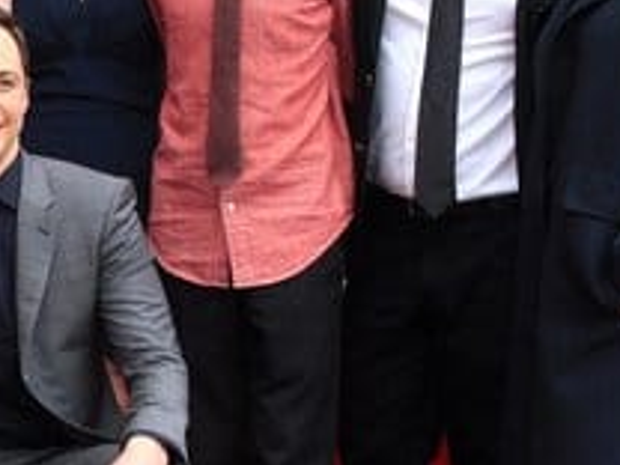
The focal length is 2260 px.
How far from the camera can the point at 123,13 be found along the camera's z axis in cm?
413

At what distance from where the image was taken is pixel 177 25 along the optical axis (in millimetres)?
4068

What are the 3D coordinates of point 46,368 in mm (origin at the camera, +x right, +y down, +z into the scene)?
(-463, 238, 3949)

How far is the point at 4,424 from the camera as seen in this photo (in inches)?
157

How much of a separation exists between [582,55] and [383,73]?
42cm

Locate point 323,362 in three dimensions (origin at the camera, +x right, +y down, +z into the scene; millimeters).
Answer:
(23, 230, 4037)

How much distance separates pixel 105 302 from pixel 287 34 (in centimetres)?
57

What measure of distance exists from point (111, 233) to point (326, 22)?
546 millimetres

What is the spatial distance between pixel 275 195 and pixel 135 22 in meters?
0.44

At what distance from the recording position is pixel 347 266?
4140 millimetres

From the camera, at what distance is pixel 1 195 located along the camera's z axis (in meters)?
3.94

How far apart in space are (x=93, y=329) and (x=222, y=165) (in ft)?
1.21

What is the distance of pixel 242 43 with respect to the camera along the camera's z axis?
158 inches

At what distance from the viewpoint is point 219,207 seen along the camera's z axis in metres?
4.02

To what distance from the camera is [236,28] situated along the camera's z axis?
400 cm

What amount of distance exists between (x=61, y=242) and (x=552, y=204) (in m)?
0.85

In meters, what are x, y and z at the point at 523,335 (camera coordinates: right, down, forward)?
(0.36, 0.17, 3.87)

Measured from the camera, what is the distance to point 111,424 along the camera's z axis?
13.3 feet
